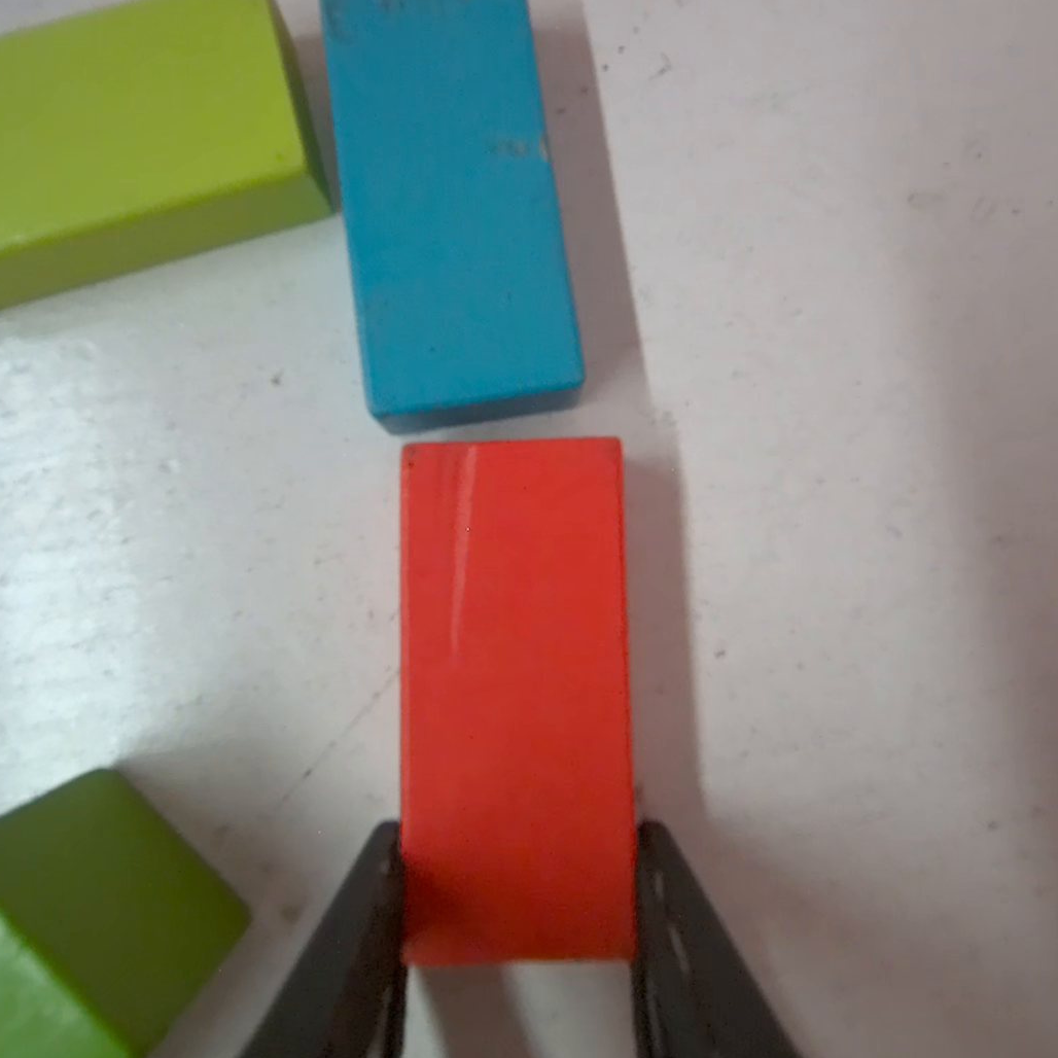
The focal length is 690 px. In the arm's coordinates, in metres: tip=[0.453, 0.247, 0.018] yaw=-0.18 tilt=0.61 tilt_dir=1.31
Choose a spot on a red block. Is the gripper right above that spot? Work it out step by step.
Red block: at (510, 663)
Going straight down, the gripper lands at: (535, 860)
Error right in the image ≈ -0.004 m
Error up in the image ≈ 0.026 m
Image right, in the arm's axes = (cos(yaw), sin(yaw)) = (cos(-0.18), sin(-0.18)) = (0.984, -0.179)
Image up, in the arm's axes = (-sin(yaw), cos(yaw)) = (0.179, 0.984)
Move = error right × image right + error up × image up = -0.004 × (0.984, -0.179) + 0.026 × (0.179, 0.984) = (0.001, 0.026) m
Goal = tip + move = (0.453, 0.247) + (0.001, 0.026) = (0.454, 0.273) m
Length of the move = √(0.001² + 0.026²) = 0.026 m
Lined up (within 0.02 m)? 0.026 ≥ 0.02, so no
